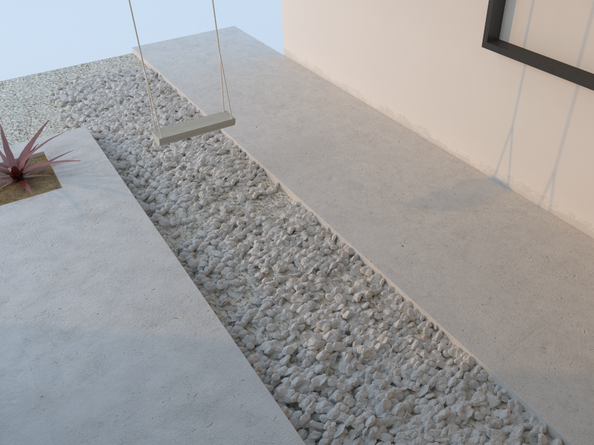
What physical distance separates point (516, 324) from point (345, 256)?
0.91 meters

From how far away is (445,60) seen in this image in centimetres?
356

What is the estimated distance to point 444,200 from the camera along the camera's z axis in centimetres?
333

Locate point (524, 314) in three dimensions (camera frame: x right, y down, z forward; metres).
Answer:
(1.02, 0.41, 2.54)

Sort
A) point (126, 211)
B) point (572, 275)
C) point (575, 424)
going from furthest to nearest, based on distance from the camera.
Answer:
point (126, 211)
point (572, 275)
point (575, 424)

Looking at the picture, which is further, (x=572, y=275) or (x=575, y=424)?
(x=572, y=275)

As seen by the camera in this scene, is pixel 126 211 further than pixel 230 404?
Yes

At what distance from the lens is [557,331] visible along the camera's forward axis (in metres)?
2.44

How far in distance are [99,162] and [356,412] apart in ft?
7.99

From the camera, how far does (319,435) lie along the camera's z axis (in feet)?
6.90

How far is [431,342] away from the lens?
2.49 m

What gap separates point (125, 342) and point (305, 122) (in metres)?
2.32

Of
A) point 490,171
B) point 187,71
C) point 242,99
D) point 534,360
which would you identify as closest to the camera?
point 534,360

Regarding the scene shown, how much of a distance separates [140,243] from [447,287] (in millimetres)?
1570

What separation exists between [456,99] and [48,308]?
2.57 metres

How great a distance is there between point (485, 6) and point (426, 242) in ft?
4.25

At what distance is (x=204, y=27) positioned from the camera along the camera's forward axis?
335 inches

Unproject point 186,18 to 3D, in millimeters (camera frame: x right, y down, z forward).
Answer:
(-1611, -2973, 8895)

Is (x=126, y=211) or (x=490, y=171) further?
(x=490, y=171)

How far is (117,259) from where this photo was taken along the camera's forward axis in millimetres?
2918

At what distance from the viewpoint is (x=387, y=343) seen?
2451 millimetres

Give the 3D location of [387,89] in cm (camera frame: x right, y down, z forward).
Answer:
(64, -93, 417)

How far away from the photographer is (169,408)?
7.01ft
